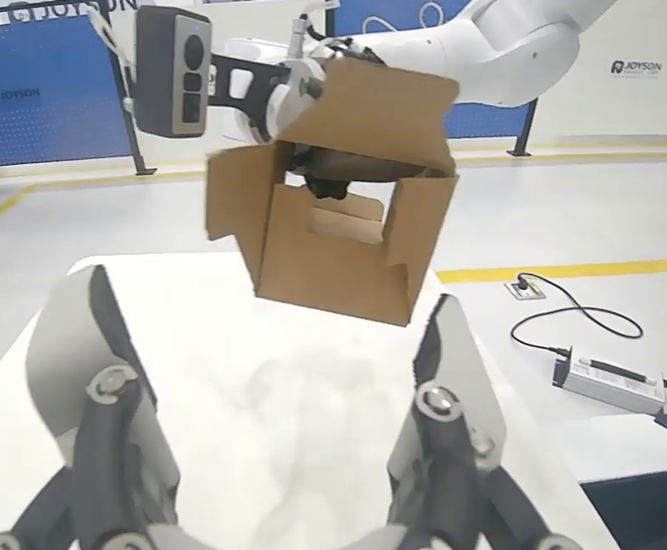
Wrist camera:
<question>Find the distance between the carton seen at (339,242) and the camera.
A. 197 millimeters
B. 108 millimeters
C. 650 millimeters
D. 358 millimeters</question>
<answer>A. 197 millimeters</answer>
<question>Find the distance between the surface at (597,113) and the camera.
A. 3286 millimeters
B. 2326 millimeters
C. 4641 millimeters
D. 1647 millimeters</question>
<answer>A. 3286 millimeters</answer>
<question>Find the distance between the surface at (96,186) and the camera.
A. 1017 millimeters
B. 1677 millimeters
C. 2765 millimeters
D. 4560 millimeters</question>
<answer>C. 2765 millimeters</answer>
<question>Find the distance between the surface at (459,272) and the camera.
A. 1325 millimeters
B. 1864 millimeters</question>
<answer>B. 1864 millimeters</answer>
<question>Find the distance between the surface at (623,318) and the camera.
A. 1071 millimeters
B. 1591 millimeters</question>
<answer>B. 1591 millimeters</answer>
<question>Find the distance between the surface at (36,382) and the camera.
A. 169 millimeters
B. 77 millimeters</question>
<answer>B. 77 millimeters</answer>
